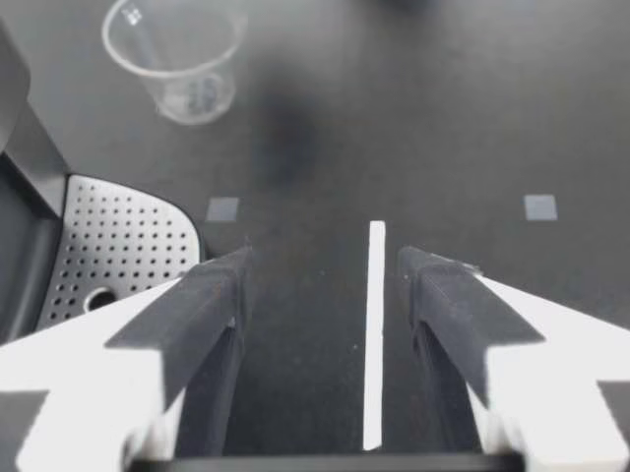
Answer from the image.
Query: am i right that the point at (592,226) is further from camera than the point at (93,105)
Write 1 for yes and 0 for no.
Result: 0
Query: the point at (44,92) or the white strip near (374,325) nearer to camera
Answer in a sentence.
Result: Depth-wise, of the point at (44,92) and the white strip near (374,325), the nearer is the white strip near (374,325).
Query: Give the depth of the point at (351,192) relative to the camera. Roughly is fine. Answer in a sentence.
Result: The camera's distance to the point at (351,192) comes out to 429mm.
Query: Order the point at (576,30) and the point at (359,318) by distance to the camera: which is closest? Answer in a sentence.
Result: Comparing the point at (576,30) with the point at (359,318), the nearer to the camera is the point at (359,318).
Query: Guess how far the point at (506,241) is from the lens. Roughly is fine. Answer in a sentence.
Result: The range from the camera to the point at (506,241) is 400mm.
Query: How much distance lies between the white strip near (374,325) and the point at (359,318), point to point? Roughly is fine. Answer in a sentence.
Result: Taking depth into account, the white strip near (374,325) and the point at (359,318) are 10mm apart.
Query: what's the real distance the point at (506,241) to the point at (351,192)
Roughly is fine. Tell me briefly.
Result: Straight-line distance, the point at (506,241) to the point at (351,192): 107mm.
